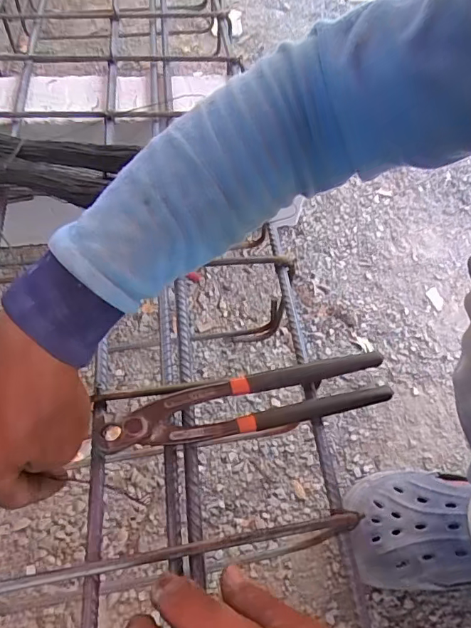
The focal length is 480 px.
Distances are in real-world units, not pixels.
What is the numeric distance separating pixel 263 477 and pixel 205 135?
384 millimetres

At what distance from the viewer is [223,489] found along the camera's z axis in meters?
0.52

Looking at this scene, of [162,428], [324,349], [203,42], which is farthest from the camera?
[203,42]

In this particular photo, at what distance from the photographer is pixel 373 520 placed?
45.1cm

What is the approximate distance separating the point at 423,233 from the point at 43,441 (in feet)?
2.26

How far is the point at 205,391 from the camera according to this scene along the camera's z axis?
0.35m

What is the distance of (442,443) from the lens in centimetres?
56.4

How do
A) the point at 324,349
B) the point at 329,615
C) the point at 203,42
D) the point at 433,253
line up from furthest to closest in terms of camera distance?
the point at 203,42 > the point at 433,253 > the point at 324,349 > the point at 329,615

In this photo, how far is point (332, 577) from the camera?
1.549 feet

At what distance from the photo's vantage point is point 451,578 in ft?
1.43

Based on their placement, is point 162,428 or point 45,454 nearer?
point 45,454

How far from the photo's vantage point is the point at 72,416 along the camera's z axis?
0.28 m

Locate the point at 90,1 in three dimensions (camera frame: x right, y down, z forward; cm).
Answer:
(-31.9, -68.6, 104.8)

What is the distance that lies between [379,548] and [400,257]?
0.45 meters

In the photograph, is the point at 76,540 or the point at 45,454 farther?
the point at 76,540

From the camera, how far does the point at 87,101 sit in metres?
0.57

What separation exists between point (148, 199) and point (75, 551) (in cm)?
38.1

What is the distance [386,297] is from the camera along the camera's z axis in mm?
694

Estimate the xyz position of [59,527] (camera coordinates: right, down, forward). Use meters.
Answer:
(-0.178, 0.216, 0.483)

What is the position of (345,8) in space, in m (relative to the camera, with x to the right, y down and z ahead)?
(0.300, -0.831, 1.303)

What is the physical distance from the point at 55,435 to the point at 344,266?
546mm

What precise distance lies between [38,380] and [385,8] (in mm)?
269
